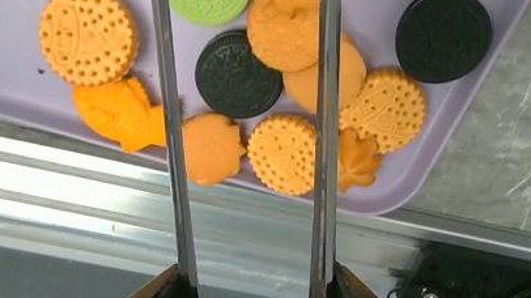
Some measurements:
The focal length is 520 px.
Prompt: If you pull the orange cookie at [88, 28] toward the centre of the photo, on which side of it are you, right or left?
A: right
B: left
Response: A

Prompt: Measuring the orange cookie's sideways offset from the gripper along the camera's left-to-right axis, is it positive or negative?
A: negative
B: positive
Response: A

